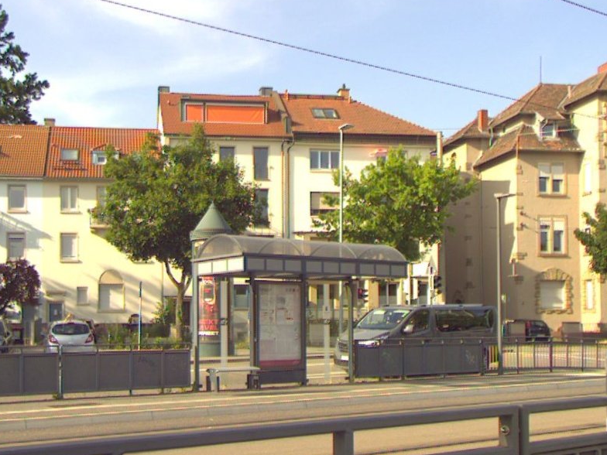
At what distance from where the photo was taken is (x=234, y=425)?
1016 cm

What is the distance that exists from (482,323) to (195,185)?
56.0ft

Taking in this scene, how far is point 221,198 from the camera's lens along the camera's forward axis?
3668 cm

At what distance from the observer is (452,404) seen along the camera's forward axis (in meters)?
13.3

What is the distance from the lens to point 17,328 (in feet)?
136

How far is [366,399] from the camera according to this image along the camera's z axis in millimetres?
13920

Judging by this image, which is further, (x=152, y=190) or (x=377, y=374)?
(x=152, y=190)

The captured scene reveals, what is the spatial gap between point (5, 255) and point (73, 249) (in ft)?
21.3

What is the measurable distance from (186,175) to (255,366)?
23359 millimetres

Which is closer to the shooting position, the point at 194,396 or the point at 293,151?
the point at 194,396

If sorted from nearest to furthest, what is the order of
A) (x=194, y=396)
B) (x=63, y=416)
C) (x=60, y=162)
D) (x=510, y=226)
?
(x=63, y=416), (x=194, y=396), (x=60, y=162), (x=510, y=226)

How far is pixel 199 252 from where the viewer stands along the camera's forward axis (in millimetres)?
15120

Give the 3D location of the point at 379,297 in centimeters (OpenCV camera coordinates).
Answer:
(477, 431, 4957)

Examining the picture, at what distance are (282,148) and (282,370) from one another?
1383 inches

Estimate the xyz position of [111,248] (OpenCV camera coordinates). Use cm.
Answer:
(-1219, 125, 4732)

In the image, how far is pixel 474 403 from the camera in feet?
43.8

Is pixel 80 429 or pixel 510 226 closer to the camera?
pixel 80 429

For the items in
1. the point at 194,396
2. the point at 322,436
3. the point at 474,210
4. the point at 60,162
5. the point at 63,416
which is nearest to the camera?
the point at 322,436

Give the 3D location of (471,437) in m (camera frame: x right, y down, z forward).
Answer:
(2.05, 2.51, 9.66)

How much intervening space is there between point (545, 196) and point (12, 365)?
47411 millimetres

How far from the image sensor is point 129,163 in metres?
38.3

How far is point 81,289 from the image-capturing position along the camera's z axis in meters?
46.8

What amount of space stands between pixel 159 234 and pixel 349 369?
22007 mm
